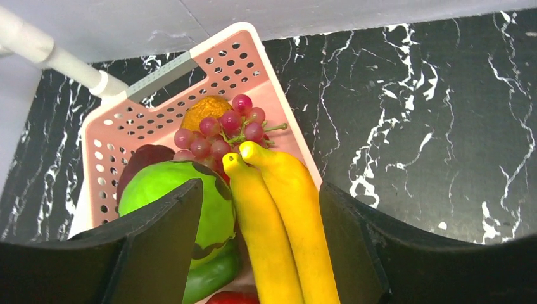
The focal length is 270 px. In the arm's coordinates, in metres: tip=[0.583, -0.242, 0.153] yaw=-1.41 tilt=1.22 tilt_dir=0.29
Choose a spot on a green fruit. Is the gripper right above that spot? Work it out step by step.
Green fruit: pixel (166, 174)
Spot straight below the gripper: (282, 199)
Offset right in the picture ≈ -0.065 m
Offset up in the picture ≈ 0.013 m
Picture right, in the arm's axes = (cos(yaw), sin(yaw)) = (cos(-1.41), sin(-1.41)) = (0.160, -0.987)
Picture up, in the arm's axes = (-sin(yaw), cos(yaw)) = (0.987, 0.160)
Move = offset right · picture right + offset up · picture up = -0.065 · (0.160, -0.987) + 0.013 · (0.987, 0.160) = (0.002, 0.066) m
Goal = tip + move = (0.583, -0.242) + (0.002, 0.066) = (0.585, -0.176) m
Distance to move = √(0.002² + 0.066²) = 0.066 m
Lined up (within 0.02 m)? 0.066 ≥ 0.02, so no
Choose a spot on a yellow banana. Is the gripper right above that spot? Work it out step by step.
Yellow banana: pixel (258, 215)
Spot straight below the gripper: (282, 199)
Offset right in the picture ≈ -0.018 m
Offset up in the picture ≈ -0.010 m
Picture right, in the arm's axes = (cos(yaw), sin(yaw)) = (cos(-1.41), sin(-1.41)) = (0.160, -0.987)
Picture up, in the arm's axes = (-sin(yaw), cos(yaw)) = (0.987, 0.160)
Move = offset right · picture right + offset up · picture up = -0.018 · (0.160, -0.987) + (-0.010) · (0.987, 0.160) = (-0.013, 0.016) m
Goal = tip + move = (0.583, -0.242) + (-0.013, 0.016) = (0.570, -0.226) m
Distance to move = √((-0.013)² + 0.016²) = 0.021 m
Lined up (within 0.02 m)? 0.021 ≥ 0.02, so no
